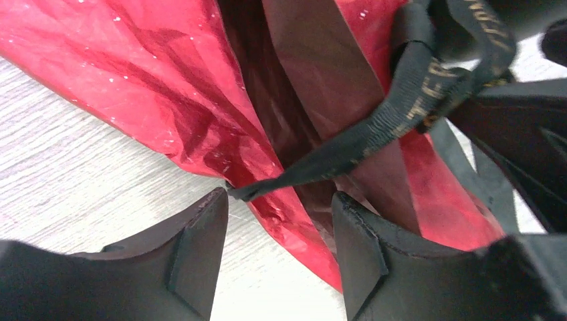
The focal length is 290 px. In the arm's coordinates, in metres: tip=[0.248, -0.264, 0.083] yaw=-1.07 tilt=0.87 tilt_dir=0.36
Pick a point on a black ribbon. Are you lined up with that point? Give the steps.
Black ribbon: pixel (432, 88)
Going straight down, the gripper lands at: (268, 188)
Offset right in the image ≈ 0.037 m
Offset up in the image ≈ 0.041 m
Image right, in the arm's axes = (cos(yaw), sin(yaw)) = (cos(-1.07), sin(-1.07)) = (0.480, -0.877)
Image up, in the arm's axes = (-sin(yaw), cos(yaw)) = (0.877, 0.480)
Move = offset right · image right + offset up · image up = 0.037 · (0.480, -0.877) + 0.041 · (0.877, 0.480) = (0.054, -0.013) m
Target = tip + move = (0.248, -0.264) + (0.054, -0.013) = (0.302, -0.277) m
Length of the move = √(0.054² + (-0.013)²) = 0.056 m
Lined up (within 0.02 m)? 0.056 ≥ 0.02, so no
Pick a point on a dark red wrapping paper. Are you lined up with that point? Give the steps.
Dark red wrapping paper: pixel (134, 58)
Going straight down, the gripper lands at: (268, 188)
Offset right in the image ≈ -0.076 m
Offset up in the image ≈ 0.074 m
Image right, in the arm's axes = (cos(yaw), sin(yaw)) = (cos(-1.07), sin(-1.07)) = (0.480, -0.877)
Image up, in the arm's axes = (-sin(yaw), cos(yaw)) = (0.877, 0.480)
Move = offset right · image right + offset up · image up = -0.076 · (0.480, -0.877) + 0.074 · (0.877, 0.480) = (0.028, 0.102) m
Target = tip + move = (0.248, -0.264) + (0.028, 0.102) = (0.276, -0.162) m
Length of the move = √(0.028² + 0.102²) = 0.106 m
Lined up (within 0.02 m)? 0.106 ≥ 0.02, so no
